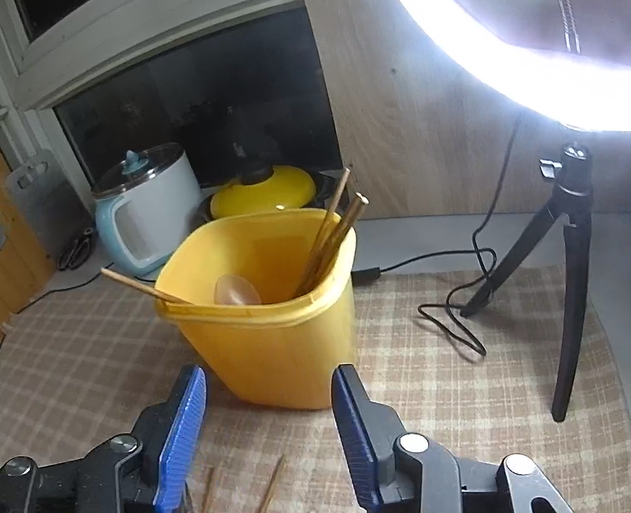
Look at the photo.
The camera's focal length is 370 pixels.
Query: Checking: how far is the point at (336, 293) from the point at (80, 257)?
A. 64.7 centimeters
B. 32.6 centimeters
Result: A
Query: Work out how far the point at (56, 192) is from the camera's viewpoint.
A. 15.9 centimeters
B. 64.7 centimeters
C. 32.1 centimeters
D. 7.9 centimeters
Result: B
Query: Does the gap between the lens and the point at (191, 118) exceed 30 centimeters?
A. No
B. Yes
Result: B
